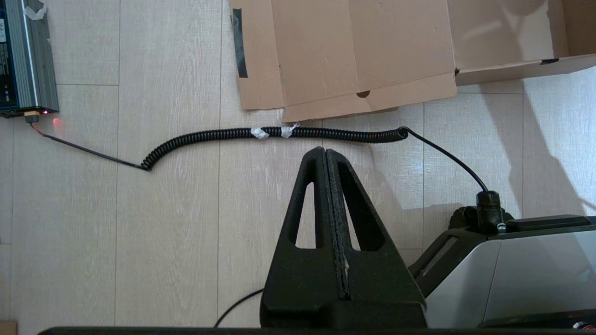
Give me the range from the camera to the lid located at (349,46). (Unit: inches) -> Approx. 21.9 inches
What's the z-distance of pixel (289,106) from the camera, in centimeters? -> Approx. 60.1 centimeters
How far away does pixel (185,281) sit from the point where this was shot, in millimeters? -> Approx. 608 millimeters
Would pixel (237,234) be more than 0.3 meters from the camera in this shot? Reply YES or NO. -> YES
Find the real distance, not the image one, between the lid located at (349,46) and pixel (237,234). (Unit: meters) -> Approx. 0.422 meters
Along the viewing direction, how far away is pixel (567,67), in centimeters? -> Approx. 54.0 centimeters
